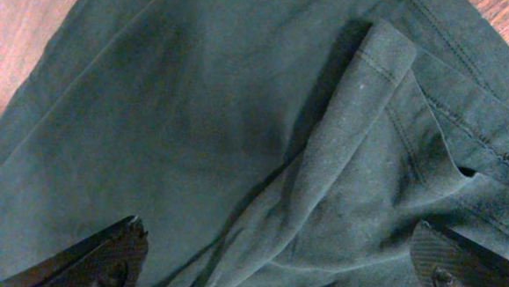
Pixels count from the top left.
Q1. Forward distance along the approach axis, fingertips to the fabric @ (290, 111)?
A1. Roughly 12.7 centimetres.

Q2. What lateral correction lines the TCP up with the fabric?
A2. Estimate: 0.8 centimetres right.

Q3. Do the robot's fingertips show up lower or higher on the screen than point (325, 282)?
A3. In the photo, the robot's fingertips appear higher than point (325, 282).

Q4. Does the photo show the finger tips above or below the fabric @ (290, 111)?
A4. In the photo, the finger tips are below the fabric @ (290, 111).

